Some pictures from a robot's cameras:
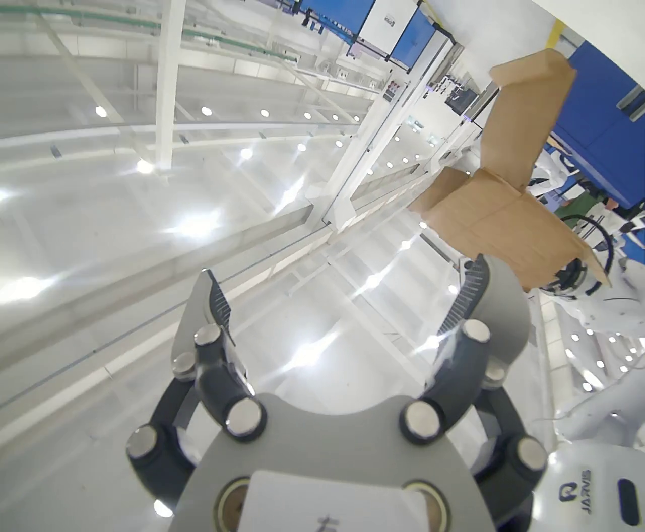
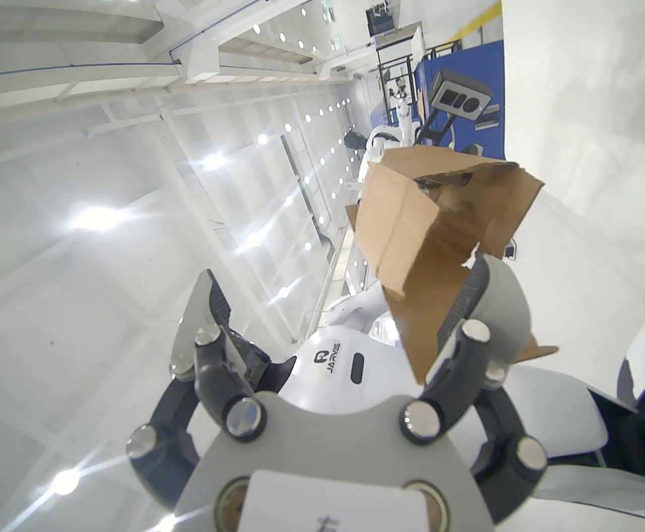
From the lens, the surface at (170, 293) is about 3.77 metres away.
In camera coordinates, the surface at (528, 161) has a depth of 0.56 metres.
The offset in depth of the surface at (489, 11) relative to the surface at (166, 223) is -1.76 metres.
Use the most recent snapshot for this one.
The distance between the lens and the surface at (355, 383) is 0.46 metres.
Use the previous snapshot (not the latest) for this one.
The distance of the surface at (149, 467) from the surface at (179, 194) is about 4.94 metres.
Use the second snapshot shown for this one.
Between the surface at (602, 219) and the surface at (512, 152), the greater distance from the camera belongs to the surface at (512, 152).
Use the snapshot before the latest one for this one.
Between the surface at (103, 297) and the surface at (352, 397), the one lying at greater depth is the surface at (352, 397).
